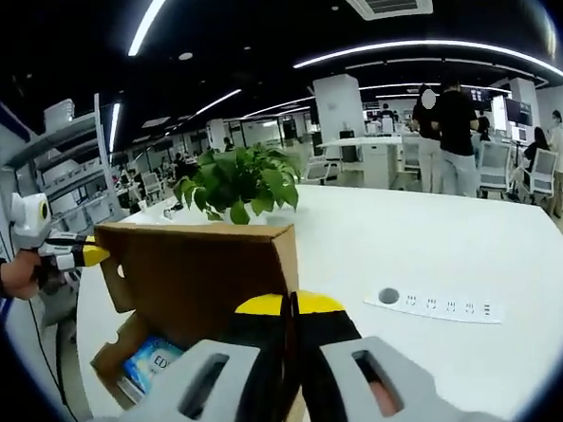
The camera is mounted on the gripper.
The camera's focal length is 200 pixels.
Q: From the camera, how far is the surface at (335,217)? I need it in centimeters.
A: 64 cm
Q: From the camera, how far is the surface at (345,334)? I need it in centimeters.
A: 6 cm
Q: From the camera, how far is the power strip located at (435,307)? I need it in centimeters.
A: 24 cm
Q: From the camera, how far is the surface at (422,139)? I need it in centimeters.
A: 188 cm
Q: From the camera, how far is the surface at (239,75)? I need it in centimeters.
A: 369 cm
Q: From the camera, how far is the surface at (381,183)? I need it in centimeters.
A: 270 cm
